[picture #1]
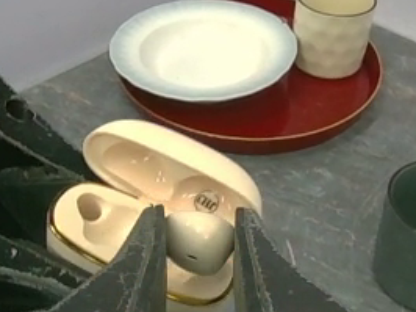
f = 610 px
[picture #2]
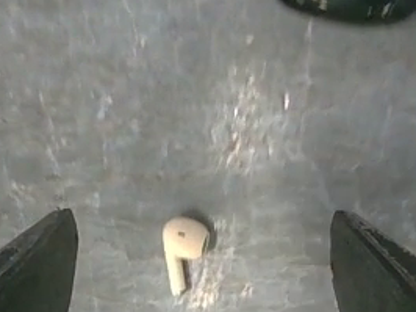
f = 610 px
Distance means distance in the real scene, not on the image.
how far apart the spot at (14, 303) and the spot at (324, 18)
148mm
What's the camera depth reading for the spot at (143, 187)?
251mm
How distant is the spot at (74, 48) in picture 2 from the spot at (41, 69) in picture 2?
19mm
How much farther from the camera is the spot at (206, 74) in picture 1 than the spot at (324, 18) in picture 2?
468mm
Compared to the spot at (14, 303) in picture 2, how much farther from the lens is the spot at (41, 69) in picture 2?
162mm
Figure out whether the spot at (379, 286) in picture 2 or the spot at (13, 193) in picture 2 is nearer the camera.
the spot at (379, 286) in picture 2
